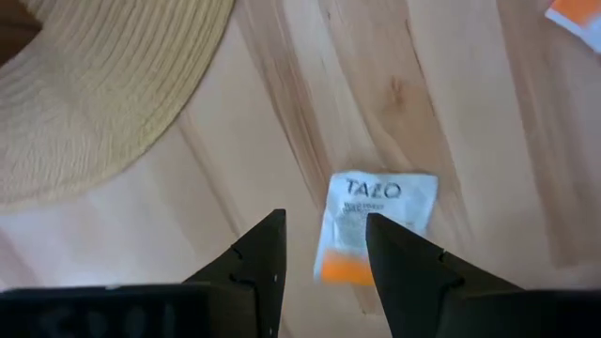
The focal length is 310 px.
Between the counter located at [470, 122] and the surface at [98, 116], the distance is 21.7 cm.
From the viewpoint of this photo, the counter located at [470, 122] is 17.7 cm away.
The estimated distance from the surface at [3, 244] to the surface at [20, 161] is 6.4 cm.
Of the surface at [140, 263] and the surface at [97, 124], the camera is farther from the surface at [140, 263].
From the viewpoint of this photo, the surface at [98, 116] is 17.4 cm away.
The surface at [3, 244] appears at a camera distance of 20.0 cm.
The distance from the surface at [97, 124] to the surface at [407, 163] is 18.5 cm.
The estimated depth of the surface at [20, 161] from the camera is 18.2 cm.
